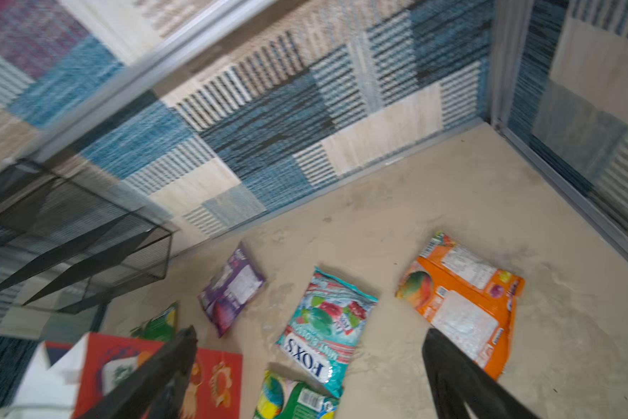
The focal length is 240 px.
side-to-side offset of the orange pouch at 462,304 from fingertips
To be in line with the orange pouch at 462,304, the fingertips should slide 21.2 centimeters right.
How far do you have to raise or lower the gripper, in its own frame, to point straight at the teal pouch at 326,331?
The up/down offset of the teal pouch at 326,331 from the tool axis, in the gripper's frame, is 25.4 centimeters down.
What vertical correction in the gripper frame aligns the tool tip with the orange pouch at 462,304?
The up/down move of the end effector in its own frame that lines it up with the orange pouch at 462,304 is 16.9 centimeters down.
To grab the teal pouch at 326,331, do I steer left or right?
Relative to the gripper, the teal pouch at 326,331 is on the right.
